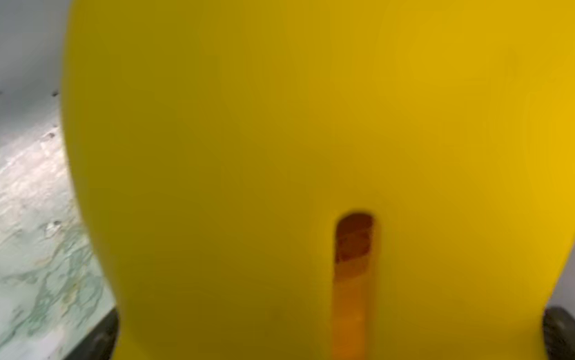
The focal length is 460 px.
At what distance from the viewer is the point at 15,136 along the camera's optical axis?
138 mm

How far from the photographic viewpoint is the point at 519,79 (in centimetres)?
6.0

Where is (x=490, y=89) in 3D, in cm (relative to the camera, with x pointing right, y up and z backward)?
(2.7, 1.1, -5.9)

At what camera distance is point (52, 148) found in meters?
0.14

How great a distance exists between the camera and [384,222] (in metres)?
0.06

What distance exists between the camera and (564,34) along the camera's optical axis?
0.202 feet

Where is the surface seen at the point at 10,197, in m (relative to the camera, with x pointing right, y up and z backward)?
(-0.078, -0.003, -0.145)

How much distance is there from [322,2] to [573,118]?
0.134 ft

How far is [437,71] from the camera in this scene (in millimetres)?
57

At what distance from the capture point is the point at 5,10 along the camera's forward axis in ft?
0.40

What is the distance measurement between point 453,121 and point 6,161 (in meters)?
0.13

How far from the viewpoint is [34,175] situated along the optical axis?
0.14 meters

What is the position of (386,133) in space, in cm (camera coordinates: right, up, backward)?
(1.3, 0.6, -5.9)

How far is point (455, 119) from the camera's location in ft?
0.19

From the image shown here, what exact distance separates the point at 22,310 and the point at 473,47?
0.16 metres
